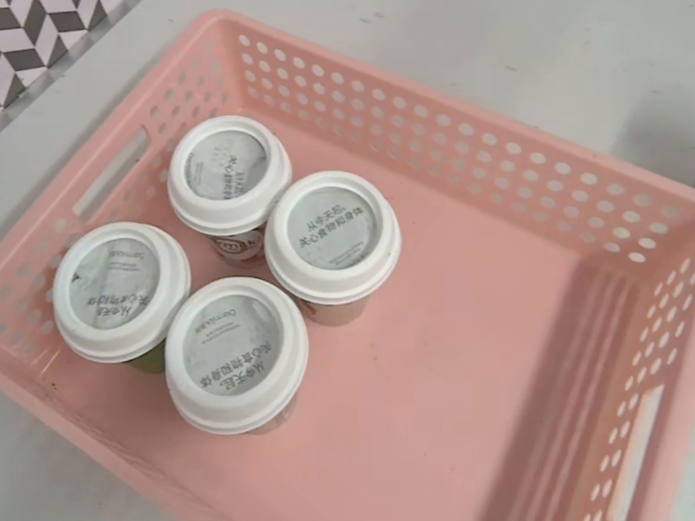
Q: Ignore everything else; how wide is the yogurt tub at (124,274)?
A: about 6.9 cm
